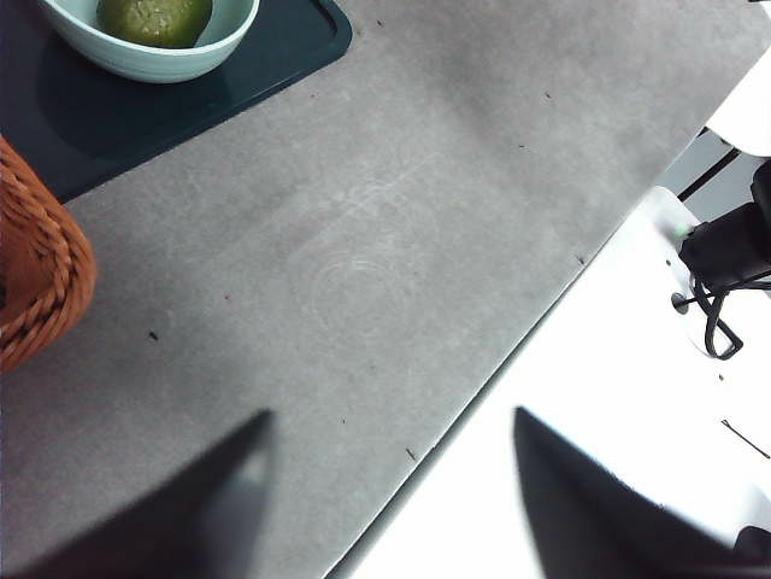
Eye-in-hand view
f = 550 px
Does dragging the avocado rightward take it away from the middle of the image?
no

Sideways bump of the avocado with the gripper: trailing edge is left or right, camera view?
right

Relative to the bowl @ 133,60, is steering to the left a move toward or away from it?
toward

